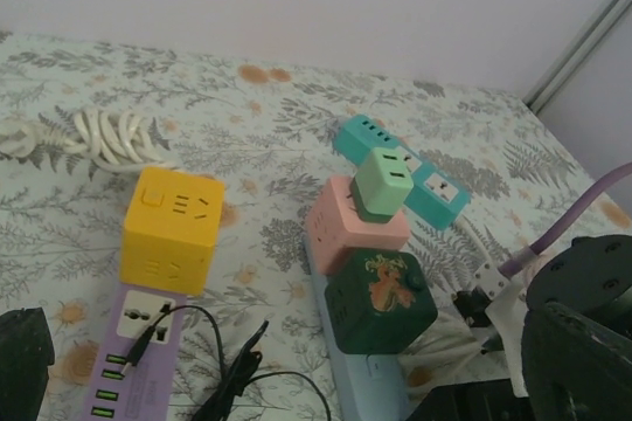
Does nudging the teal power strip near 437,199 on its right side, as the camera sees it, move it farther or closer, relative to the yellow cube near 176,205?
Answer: closer
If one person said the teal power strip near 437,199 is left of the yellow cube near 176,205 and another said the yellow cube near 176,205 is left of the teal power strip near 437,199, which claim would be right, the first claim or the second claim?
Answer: the second claim
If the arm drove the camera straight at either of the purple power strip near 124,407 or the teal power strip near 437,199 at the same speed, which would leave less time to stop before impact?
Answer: the purple power strip
